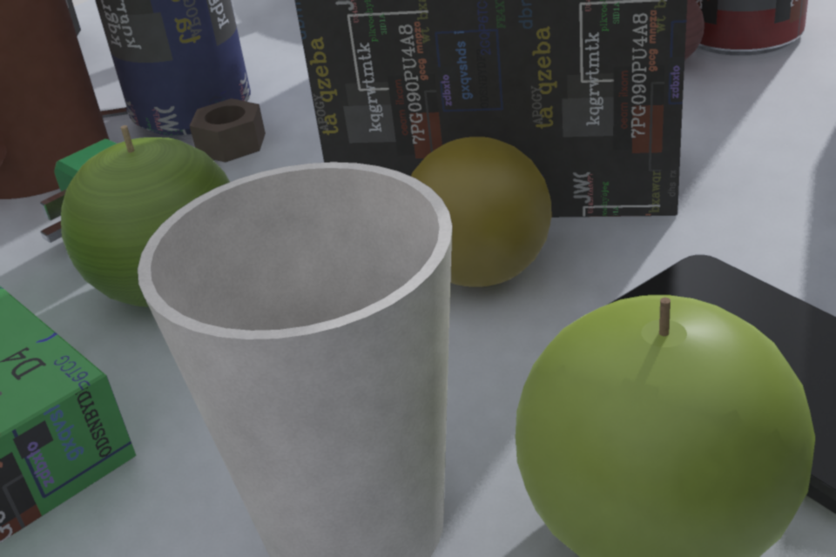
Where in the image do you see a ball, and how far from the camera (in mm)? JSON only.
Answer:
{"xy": [488, 207], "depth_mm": 363}

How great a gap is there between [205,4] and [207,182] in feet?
0.504

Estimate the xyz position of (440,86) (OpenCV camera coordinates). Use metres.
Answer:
(0.009, -0.076, 0.406)

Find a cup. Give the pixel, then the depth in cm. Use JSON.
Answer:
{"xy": [327, 390], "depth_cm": 23.1}

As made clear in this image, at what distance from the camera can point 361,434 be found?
0.244m

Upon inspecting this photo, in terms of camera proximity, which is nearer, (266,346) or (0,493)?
(266,346)

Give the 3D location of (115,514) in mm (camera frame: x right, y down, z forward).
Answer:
(-95, 74, 323)

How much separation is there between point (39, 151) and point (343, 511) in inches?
12.01

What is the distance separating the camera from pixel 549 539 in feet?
0.973

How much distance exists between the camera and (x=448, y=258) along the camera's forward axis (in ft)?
0.800

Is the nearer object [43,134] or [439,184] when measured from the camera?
[439,184]

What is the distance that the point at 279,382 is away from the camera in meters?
0.228

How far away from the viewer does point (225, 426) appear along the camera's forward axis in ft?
0.814

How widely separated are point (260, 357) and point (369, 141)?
0.216 metres

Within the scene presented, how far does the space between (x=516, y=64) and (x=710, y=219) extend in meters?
0.103

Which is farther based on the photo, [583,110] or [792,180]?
[792,180]

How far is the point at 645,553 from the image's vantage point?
247 mm

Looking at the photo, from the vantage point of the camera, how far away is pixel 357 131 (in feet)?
1.390

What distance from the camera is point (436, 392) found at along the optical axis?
259 millimetres
